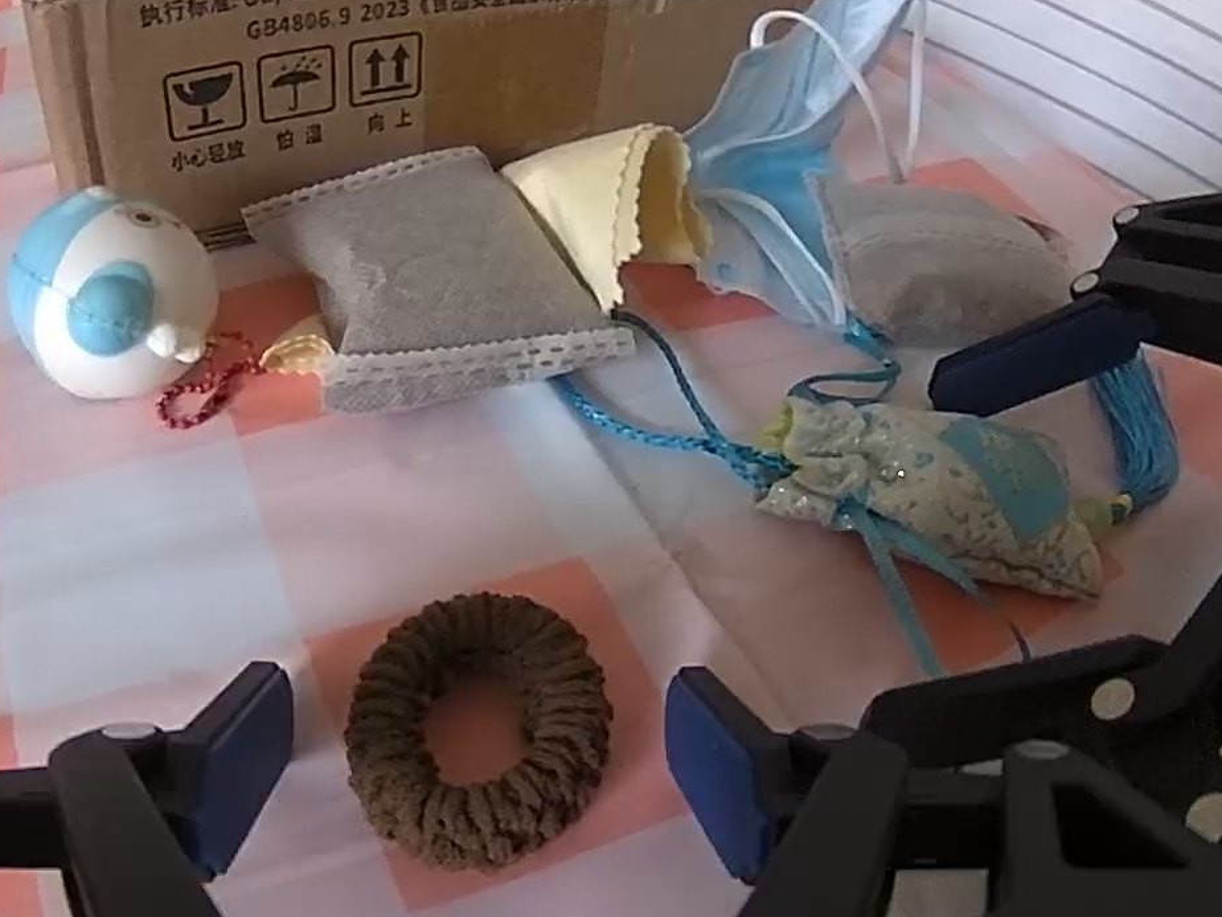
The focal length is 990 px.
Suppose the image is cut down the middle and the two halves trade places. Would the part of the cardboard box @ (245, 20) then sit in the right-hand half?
yes
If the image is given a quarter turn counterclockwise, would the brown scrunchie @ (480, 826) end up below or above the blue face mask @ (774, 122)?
below
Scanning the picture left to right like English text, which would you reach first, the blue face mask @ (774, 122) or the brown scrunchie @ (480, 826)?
the brown scrunchie
